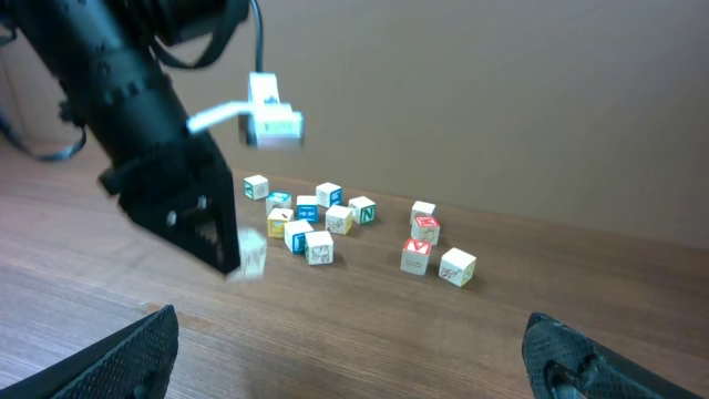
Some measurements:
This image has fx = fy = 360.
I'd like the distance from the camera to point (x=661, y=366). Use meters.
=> 0.331 m
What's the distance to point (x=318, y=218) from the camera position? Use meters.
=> 0.541 m
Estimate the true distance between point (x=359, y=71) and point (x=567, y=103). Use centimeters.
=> 30.8 cm
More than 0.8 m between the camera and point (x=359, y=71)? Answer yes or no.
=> No
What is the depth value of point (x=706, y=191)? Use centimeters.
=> 49.2 cm
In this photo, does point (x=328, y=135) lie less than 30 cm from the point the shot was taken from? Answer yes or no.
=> No
